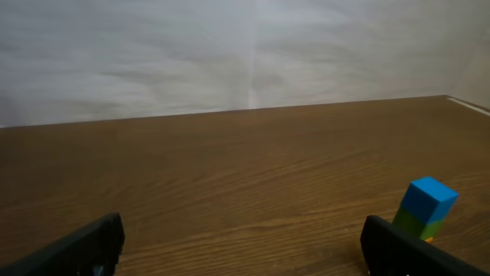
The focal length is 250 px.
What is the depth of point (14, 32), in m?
0.459
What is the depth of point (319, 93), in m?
0.743
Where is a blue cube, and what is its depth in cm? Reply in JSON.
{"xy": [429, 197], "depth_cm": 21.7}
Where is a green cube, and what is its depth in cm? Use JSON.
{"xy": [415, 225], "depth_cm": 23.5}
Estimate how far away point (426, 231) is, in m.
0.231
